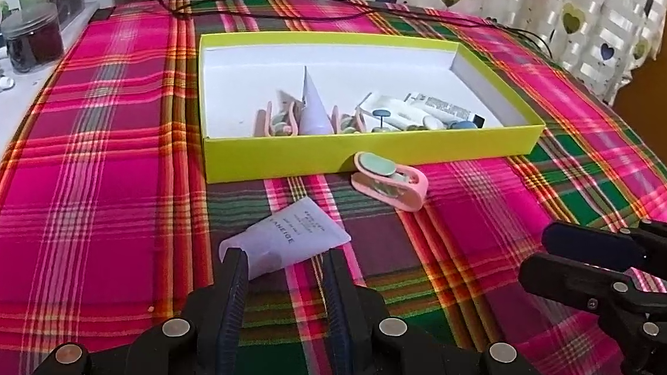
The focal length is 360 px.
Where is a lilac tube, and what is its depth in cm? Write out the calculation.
Position in the image: (288, 237)
Endpoints: (270, 215), (292, 265)
Apparent span = sqrt((292 - 270)**2 + (265 - 215)**2) = 55 px
True span ~ 2.8 cm
Depth = focal length * true span / apparent span = 360 * 2.8 / 55 = 18.3 cm
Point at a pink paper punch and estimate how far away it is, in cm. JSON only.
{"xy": [390, 180], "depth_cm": 21.0}
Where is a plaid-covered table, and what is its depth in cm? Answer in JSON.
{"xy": [103, 184], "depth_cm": 21.2}
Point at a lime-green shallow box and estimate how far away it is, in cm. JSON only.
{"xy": [291, 157], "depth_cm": 22.0}
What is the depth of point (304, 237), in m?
0.18
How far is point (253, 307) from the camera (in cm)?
16.5
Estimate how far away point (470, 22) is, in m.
0.57
